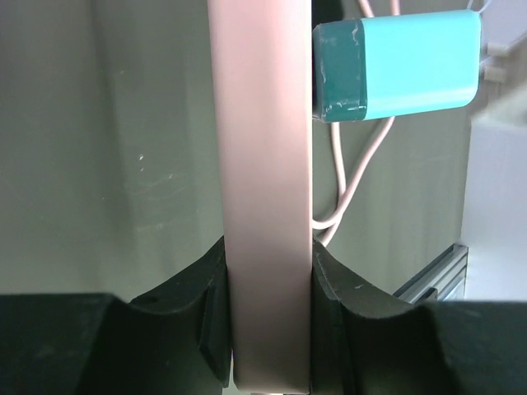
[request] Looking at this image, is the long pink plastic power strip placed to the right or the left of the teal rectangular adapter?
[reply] Left
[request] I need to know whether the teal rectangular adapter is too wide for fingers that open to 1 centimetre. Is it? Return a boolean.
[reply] True
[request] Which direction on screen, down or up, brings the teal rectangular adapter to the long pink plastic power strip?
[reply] Down
